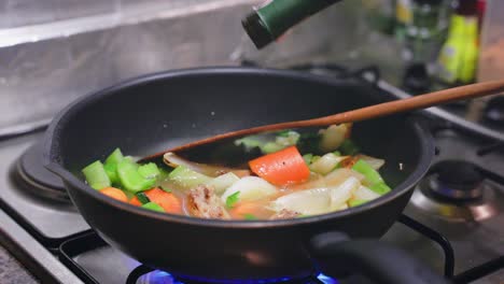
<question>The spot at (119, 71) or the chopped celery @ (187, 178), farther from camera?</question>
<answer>the spot at (119, 71)</answer>
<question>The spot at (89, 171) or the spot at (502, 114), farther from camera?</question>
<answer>the spot at (502, 114)</answer>
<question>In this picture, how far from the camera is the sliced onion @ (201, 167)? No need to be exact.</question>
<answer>30in</answer>
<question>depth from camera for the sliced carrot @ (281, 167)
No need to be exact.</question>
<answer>29in</answer>
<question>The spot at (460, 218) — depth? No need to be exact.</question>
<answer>29in</answer>
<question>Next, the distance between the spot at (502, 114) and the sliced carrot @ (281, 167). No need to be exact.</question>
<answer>9in</answer>
